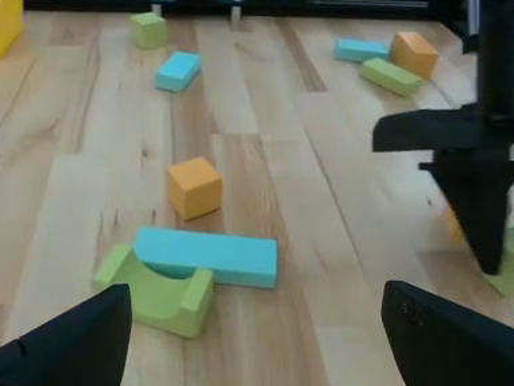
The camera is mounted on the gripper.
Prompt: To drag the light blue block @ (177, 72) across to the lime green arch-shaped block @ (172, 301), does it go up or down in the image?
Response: down

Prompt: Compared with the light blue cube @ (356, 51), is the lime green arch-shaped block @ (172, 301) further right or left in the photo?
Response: left

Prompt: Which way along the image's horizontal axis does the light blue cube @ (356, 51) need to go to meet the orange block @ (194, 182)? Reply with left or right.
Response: left

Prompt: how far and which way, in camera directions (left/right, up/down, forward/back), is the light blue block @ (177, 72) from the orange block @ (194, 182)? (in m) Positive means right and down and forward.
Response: -0.025, -0.128, +0.144

